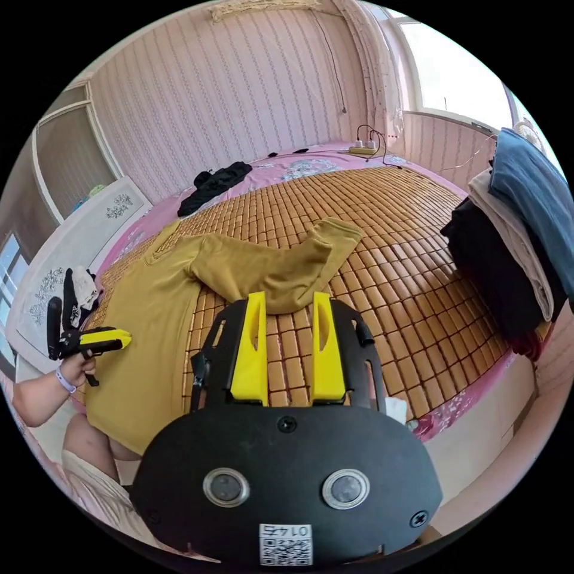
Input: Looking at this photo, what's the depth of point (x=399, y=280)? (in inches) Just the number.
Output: 9.9
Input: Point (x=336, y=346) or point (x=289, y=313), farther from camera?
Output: point (x=289, y=313)
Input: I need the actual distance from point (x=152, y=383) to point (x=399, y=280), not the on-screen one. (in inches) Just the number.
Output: 19.2
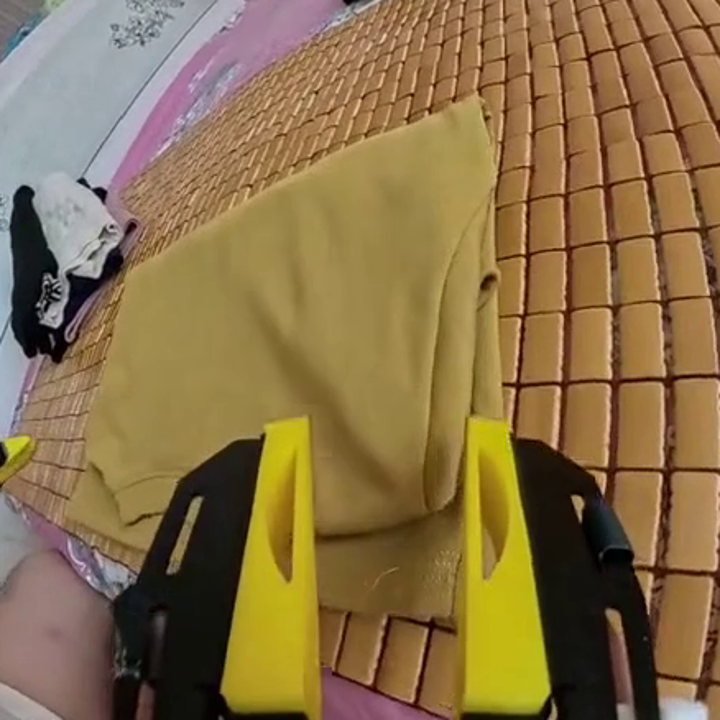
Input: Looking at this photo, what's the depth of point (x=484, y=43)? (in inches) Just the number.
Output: 15.5
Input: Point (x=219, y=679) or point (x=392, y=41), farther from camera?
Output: point (x=392, y=41)
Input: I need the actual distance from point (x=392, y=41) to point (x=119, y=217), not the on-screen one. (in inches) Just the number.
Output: 23.1
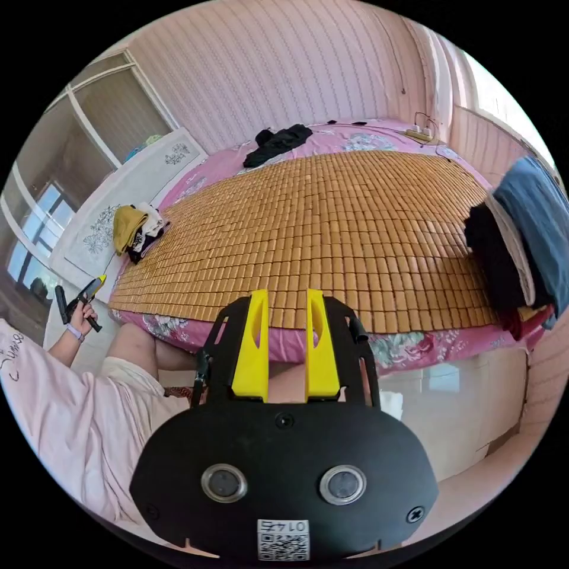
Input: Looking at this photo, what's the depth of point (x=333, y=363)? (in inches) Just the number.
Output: 2.7
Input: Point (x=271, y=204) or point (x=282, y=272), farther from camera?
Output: point (x=271, y=204)
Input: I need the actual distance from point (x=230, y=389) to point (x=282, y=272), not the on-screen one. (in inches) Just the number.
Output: 13.3
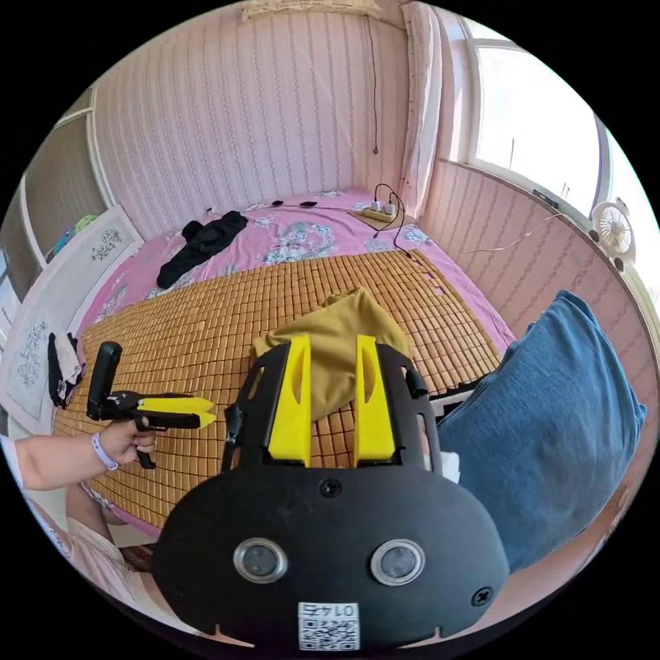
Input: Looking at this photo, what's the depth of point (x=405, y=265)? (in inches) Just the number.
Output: 25.9
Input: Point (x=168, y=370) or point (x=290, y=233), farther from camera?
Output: point (x=290, y=233)
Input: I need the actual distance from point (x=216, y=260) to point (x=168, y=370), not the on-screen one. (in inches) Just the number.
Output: 22.3
